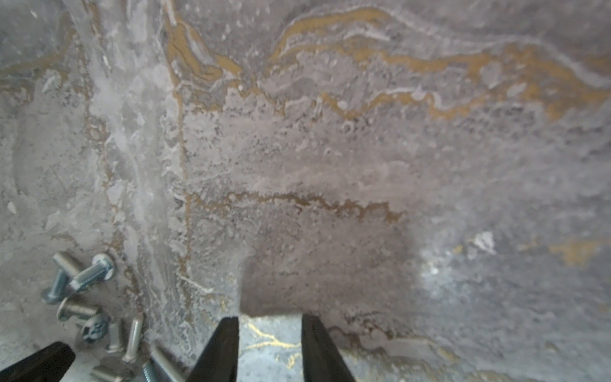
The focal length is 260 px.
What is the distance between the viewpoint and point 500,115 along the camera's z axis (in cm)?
7.5

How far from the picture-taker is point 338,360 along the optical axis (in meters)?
0.07

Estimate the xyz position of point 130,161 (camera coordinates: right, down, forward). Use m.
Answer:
(-0.071, -0.011, 0.095)

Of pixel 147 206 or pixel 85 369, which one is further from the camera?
pixel 85 369

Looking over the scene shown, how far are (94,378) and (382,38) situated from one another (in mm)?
198

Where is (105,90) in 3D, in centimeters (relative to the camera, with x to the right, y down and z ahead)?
(-7.7, -3.6, 9.0)

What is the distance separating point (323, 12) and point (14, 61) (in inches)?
5.14

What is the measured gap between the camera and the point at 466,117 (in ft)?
0.25

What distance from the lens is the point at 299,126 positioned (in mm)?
83

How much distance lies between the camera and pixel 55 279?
4.48 inches

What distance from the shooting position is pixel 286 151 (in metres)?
0.09

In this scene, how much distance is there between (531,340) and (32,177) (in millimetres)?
201

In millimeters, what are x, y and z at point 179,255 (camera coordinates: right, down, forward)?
(-52, 25, 102)

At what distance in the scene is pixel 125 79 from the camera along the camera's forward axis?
0.09m

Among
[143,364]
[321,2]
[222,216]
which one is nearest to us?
[321,2]

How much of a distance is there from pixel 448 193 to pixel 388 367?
2.42 inches

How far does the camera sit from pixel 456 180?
0.263 ft

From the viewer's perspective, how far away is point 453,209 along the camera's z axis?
0.08m

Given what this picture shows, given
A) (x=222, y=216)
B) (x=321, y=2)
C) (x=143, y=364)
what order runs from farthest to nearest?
(x=143, y=364)
(x=222, y=216)
(x=321, y=2)

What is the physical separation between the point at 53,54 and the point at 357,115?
120 mm

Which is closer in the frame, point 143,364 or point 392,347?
point 392,347

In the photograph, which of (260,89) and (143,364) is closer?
(260,89)

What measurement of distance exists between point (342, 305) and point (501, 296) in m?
0.05
